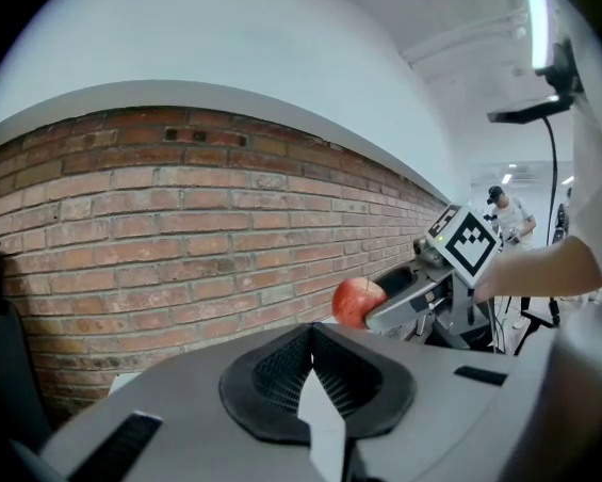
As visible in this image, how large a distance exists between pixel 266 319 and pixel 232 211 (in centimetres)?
34.5

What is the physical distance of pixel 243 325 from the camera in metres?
0.441

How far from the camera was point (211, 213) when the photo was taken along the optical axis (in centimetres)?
39.4

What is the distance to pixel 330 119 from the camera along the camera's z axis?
1.342ft

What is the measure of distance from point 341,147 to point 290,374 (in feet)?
2.454

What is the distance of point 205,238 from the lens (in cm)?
38.8

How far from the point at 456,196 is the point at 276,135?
2.946 m

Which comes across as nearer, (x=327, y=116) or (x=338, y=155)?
(x=327, y=116)

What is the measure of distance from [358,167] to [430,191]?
1.020 metres

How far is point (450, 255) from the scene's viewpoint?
0.125 metres

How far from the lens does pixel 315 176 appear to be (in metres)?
0.565

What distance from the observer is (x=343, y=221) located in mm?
647

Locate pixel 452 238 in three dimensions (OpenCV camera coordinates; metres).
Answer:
(0.153, -0.005, 0.125)

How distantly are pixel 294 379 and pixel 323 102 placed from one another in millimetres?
586

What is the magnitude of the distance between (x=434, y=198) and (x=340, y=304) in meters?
1.953

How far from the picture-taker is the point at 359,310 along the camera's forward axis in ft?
0.591

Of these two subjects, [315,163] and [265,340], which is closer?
[265,340]

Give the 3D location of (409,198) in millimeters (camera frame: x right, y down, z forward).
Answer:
(793, -320, 1024)

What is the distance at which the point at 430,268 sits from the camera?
156 millimetres

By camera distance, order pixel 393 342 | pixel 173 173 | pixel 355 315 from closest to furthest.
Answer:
1. pixel 393 342
2. pixel 355 315
3. pixel 173 173

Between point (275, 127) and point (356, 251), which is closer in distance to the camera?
point (275, 127)

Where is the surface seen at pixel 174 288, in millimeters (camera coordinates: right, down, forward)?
(-325, 116, 345)

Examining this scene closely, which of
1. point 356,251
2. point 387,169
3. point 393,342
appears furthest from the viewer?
point 387,169
